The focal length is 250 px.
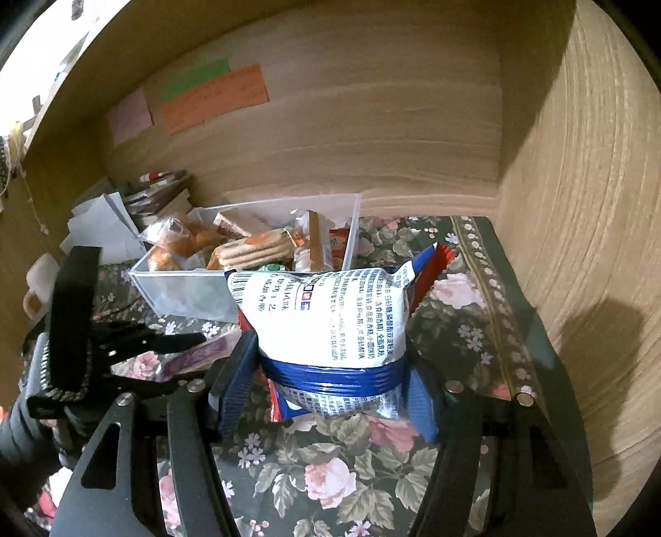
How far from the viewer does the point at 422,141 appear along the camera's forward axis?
0.926 feet

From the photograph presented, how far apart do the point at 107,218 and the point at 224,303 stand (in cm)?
31.6

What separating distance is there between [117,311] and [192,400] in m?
0.372

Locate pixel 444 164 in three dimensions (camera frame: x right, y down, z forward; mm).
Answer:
(161, -146, 293)

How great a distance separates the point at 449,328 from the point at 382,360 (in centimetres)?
15.9

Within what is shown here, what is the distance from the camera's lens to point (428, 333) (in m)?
0.208

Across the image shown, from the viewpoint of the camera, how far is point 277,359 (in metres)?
0.094

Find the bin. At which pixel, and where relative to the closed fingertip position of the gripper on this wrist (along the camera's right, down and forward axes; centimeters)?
[185, 289], offset (-14.1, -2.0, 10.2)

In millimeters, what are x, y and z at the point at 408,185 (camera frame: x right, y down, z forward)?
(117, -124, 329)

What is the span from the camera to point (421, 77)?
22.4 centimetres

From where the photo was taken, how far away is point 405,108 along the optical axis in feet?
0.847

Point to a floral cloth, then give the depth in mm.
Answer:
[454,297], 231 mm

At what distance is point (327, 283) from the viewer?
0.093 metres

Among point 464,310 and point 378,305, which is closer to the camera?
point 378,305

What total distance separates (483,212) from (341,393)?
0.355m

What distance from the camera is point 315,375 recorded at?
0.281 ft

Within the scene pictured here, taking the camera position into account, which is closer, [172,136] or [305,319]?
[305,319]

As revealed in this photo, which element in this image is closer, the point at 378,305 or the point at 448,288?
the point at 378,305

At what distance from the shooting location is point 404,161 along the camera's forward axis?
1.011 ft
